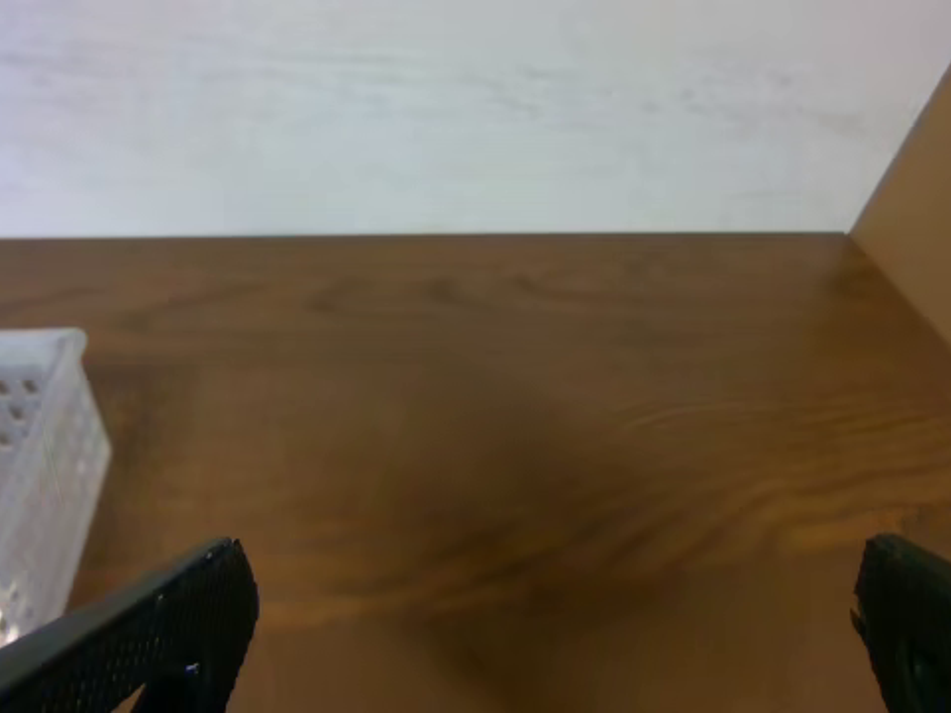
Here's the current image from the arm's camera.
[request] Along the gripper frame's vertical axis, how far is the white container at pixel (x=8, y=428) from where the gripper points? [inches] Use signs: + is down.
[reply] +5
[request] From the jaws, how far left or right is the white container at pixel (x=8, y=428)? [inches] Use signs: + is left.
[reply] +12
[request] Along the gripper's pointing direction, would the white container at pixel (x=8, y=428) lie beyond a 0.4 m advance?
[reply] no
